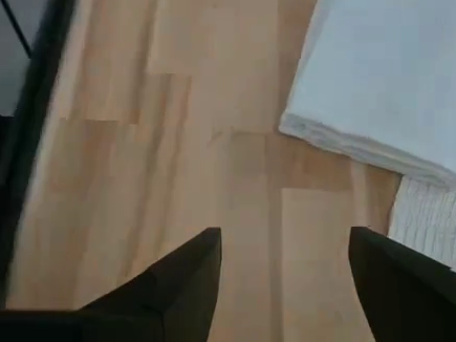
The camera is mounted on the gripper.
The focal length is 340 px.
What is the separation between the fingertips and the white napkin at pixel (380, 107)? Answer in a sentence. Measured at the fingertips, my distance to the white napkin at pixel (380, 107) is 12.7 cm.
